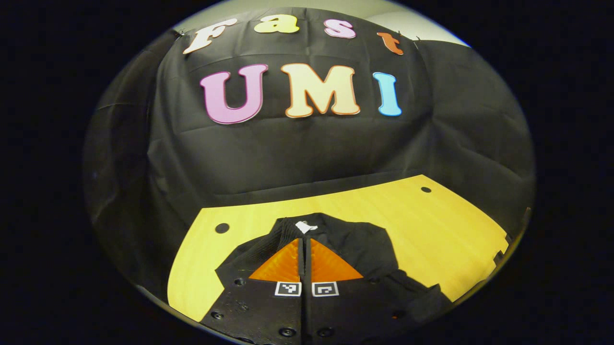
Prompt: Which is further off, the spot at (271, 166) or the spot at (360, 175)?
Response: the spot at (360, 175)

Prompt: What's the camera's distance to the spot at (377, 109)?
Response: 62 centimetres

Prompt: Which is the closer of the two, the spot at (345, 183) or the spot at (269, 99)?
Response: the spot at (269, 99)

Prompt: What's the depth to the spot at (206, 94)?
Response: 46 centimetres

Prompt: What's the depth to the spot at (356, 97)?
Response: 58 centimetres

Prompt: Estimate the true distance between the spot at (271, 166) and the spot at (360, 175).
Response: 45 centimetres

